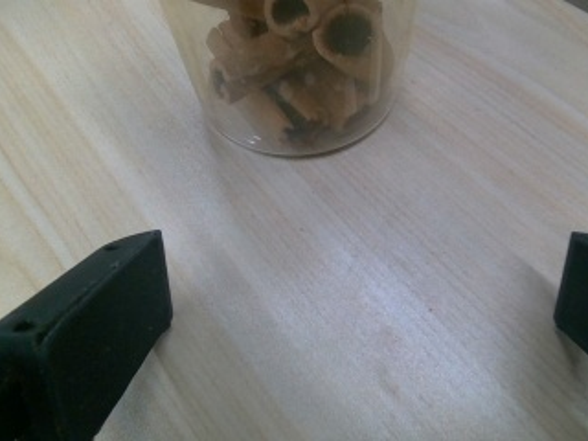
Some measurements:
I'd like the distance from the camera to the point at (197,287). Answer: 0.102 m
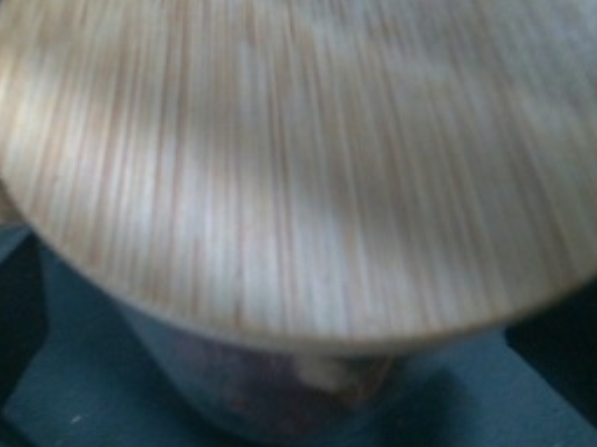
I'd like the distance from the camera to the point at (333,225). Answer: 0.040 m
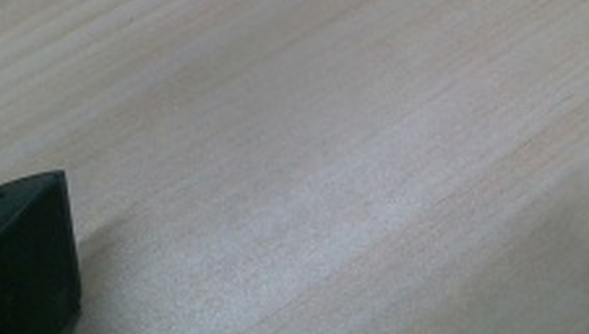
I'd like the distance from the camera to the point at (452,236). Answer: 0.105 m
